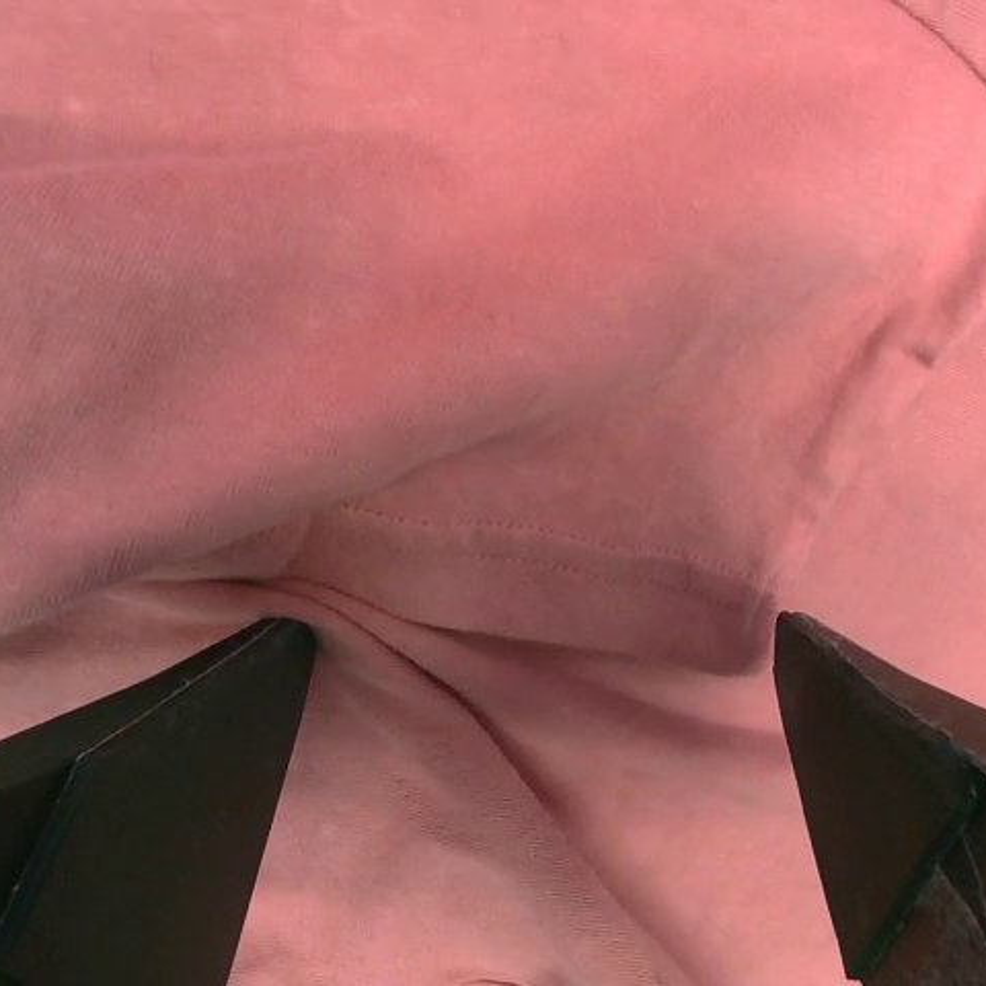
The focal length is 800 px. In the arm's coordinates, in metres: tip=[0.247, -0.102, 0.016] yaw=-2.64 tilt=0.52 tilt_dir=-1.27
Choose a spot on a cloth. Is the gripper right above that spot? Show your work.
Cloth: at (516, 344)
Where the gripper would land: (537, 624)
Offset right in the image ≈ -0.004 m
Offset up in the image ≈ 0.053 m
Image right, in the arm's axes = (cos(yaw), sin(yaw)) = (cos(-2.64), sin(-2.64)) = (-0.877, -0.481)
Image up, in the arm's axes = (-sin(yaw), cos(yaw)) = (0.481, -0.877)
Move = offset right × image right + offset up × image up = -0.004 × (-0.877, -0.481) + 0.053 × (0.481, -0.877) = (0.029, -0.045) m
Target = tip + move = (0.247, -0.102) + (0.029, -0.045) = (0.276, -0.147) m
Length of the move = √(0.029² + (-0.045)²) = 0.054 m
Lined up (within 0.02 m)? 0.054 ≥ 0.02, so no
